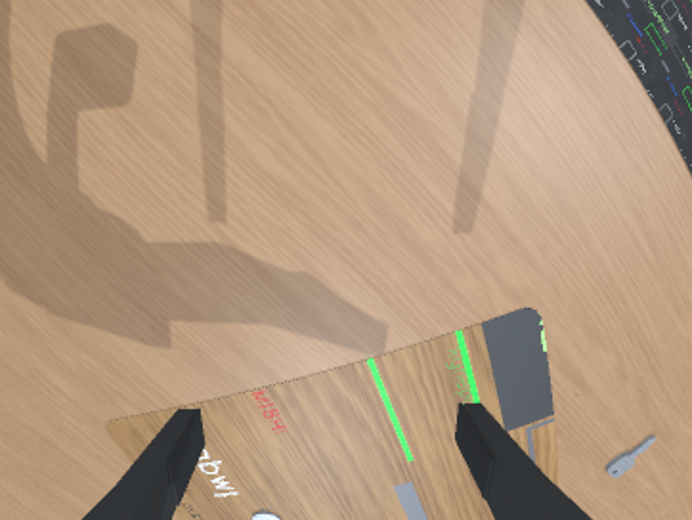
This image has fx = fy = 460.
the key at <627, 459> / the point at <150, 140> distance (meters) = 0.33
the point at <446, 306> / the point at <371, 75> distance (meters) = 0.10
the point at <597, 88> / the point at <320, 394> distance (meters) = 0.19
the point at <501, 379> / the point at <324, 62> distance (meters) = 0.17
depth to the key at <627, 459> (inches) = 9
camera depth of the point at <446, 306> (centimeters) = 20
